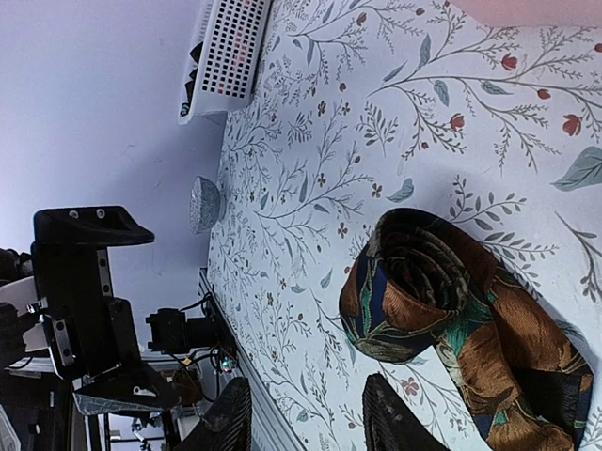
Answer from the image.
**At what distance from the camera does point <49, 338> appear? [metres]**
0.162 m.

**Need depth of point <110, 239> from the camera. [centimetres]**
Somewhere near 14.8 cm.

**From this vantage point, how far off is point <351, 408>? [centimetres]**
25.9 cm from the camera.

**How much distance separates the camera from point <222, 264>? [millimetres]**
627 mm or so.

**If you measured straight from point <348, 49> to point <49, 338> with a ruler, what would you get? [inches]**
That's roughly 14.1 in.

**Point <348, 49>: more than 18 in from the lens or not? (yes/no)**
No.

